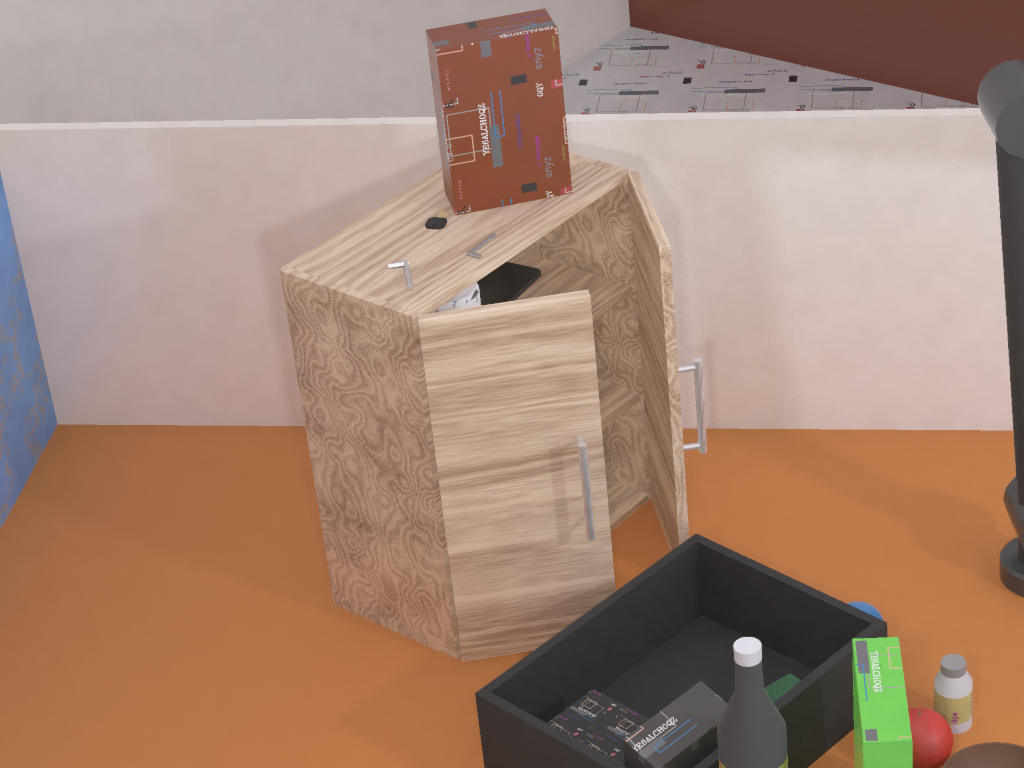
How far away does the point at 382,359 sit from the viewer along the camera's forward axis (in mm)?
2930

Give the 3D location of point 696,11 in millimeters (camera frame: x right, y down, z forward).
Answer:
(487, -983, 6447)

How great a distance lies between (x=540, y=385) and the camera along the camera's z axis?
2.916 meters

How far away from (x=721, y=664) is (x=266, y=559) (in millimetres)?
673

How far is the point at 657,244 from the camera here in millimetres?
2953

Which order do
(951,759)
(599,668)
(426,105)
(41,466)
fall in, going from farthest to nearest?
(426,105) → (41,466) → (599,668) → (951,759)

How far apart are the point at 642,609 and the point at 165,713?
61.7 cm

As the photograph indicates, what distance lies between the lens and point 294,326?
9.884 ft

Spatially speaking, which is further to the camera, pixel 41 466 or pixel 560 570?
pixel 41 466

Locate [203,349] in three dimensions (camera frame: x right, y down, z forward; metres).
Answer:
(-0.452, -0.051, 3.579)

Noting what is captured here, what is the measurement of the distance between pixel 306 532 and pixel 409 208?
1.809 feet

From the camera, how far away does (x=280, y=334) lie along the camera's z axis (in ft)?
11.631

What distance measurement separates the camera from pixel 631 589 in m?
3.020

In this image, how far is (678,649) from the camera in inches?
121.97

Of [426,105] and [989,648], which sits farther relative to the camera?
[426,105]

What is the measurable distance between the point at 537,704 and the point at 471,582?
19.0 centimetres

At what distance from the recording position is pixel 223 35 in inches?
211.20
